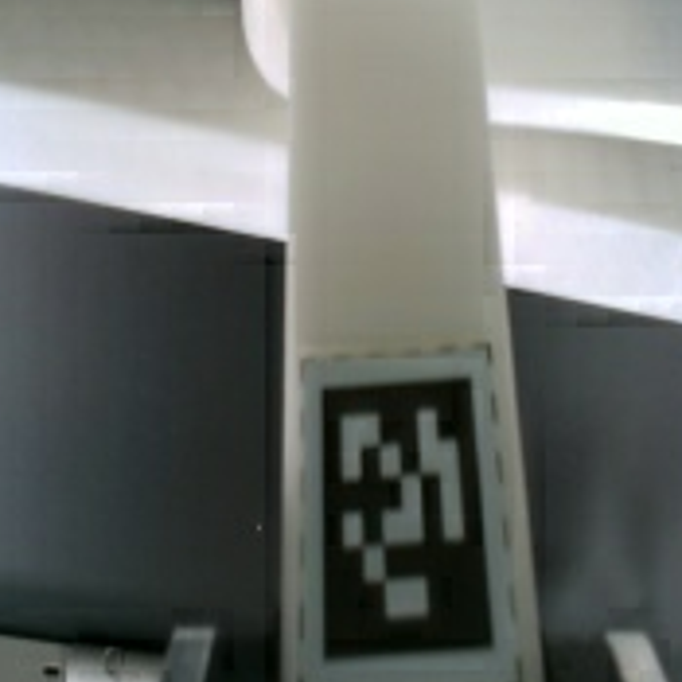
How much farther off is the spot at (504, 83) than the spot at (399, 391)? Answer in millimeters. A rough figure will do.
69

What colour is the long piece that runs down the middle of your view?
The long piece is off-white.

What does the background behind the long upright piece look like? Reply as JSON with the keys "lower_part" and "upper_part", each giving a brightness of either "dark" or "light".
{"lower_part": "dark", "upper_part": "light"}

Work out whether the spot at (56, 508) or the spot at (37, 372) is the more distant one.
spot at (56, 508)

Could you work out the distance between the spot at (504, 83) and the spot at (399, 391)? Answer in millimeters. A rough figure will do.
86

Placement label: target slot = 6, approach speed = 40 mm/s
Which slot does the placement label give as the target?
Slot 6

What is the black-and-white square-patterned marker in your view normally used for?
It is normally used so a camera can identify an object and track its position and orientation.

